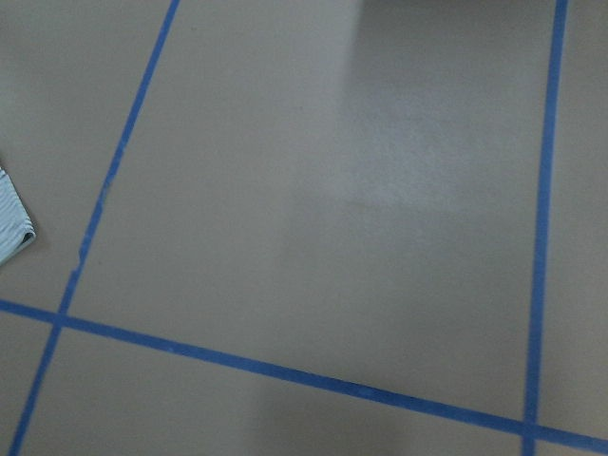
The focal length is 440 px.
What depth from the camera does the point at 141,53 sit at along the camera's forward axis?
47.9 cm

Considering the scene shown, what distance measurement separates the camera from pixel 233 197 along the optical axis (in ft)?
1.353

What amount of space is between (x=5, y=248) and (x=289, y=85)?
322 millimetres

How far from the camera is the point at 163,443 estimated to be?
35.6cm

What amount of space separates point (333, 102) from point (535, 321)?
26.1cm

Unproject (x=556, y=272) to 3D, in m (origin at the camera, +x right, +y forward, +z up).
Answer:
(0.201, 0.352, -0.037)

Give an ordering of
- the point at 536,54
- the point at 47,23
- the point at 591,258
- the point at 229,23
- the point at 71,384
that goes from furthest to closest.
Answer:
1. the point at 47,23
2. the point at 229,23
3. the point at 536,54
4. the point at 71,384
5. the point at 591,258

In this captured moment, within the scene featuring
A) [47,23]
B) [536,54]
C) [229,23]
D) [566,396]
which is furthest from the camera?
[47,23]

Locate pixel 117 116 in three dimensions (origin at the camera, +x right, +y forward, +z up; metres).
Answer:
(-0.196, 0.459, 0.115)

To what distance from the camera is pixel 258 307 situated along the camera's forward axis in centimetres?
37.8

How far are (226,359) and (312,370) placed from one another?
7.3 cm

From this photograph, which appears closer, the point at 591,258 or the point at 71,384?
the point at 591,258

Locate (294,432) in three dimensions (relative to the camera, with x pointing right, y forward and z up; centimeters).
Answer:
(-0.9, 34.5, -16.2)

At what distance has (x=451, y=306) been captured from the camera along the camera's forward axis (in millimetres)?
356

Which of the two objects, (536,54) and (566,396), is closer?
(566,396)

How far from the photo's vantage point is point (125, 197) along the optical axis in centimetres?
42.9

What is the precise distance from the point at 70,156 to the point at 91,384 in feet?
0.750

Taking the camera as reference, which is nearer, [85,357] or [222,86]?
[85,357]

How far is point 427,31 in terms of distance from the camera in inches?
17.16

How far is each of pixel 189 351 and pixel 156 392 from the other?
0.043m

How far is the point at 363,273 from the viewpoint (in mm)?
374

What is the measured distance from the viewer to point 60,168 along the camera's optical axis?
450 mm

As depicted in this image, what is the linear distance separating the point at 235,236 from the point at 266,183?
2.25 inches
